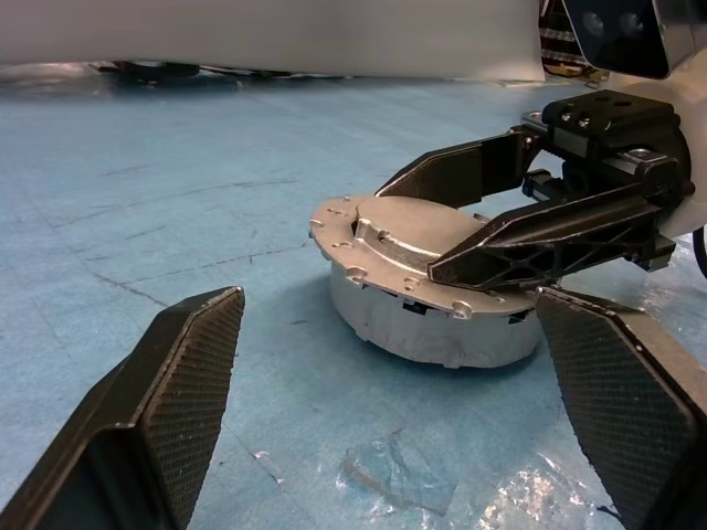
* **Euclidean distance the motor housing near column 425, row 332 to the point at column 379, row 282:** 23 millimetres
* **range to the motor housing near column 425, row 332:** 143 millimetres
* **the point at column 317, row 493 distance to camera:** 115 millimetres
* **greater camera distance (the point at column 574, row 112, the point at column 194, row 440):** The point at column 574, row 112
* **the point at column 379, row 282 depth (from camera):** 139 millimetres
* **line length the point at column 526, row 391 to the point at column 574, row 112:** 105 millimetres
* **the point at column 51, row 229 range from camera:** 209 millimetres
